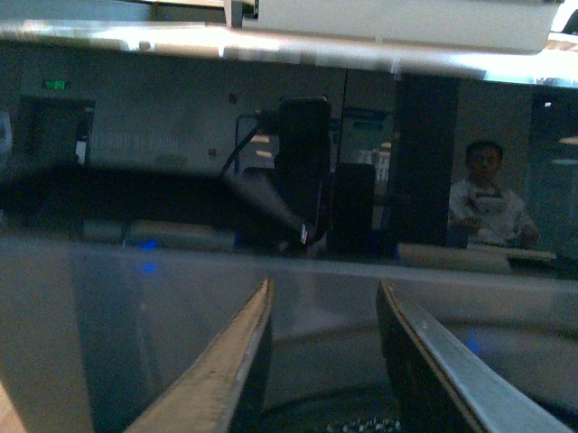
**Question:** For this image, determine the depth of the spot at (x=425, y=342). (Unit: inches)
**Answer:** Looks like 2.8 in.

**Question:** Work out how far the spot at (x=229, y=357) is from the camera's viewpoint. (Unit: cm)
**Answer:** About 6.7 cm from the camera.

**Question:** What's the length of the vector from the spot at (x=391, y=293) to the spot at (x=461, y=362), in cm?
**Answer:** Estimated: 2.7 cm.

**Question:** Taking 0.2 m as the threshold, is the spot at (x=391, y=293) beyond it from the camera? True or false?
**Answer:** false

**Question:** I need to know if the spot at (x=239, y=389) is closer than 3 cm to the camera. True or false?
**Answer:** false

